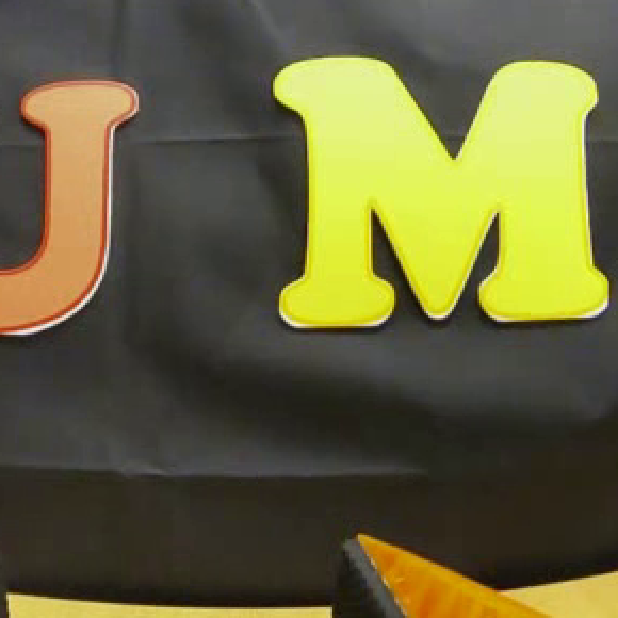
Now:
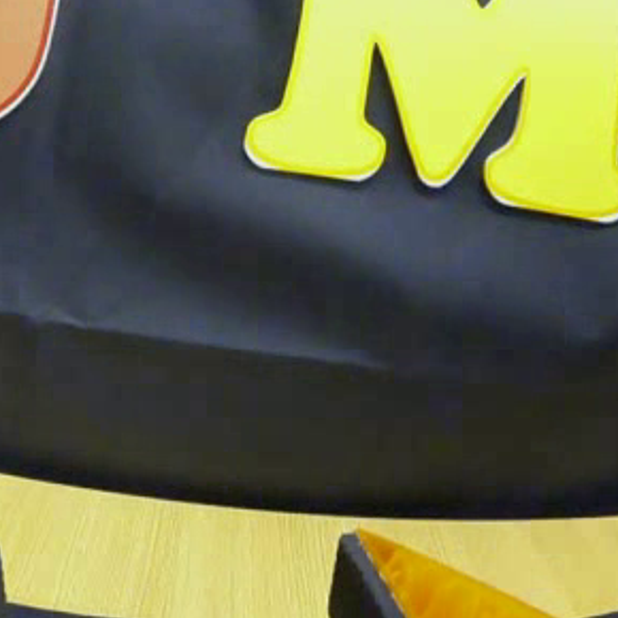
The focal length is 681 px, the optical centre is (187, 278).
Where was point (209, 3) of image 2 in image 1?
[234, 194]
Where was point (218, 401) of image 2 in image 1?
[296, 523]
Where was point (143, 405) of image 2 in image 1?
[232, 536]
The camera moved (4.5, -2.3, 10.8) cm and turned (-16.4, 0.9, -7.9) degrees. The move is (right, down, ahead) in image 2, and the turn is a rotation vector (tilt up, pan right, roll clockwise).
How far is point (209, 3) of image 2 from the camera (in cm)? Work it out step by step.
Match in image 1: (234, 194)
Lens distortion: too large to triangulate
Depth by eye ≈ 50.6 cm
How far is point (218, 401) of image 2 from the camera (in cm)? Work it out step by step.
Match in image 1: (296, 523)
Lens distortion: too large to triangulate
Depth by eye ≈ 58.0 cm
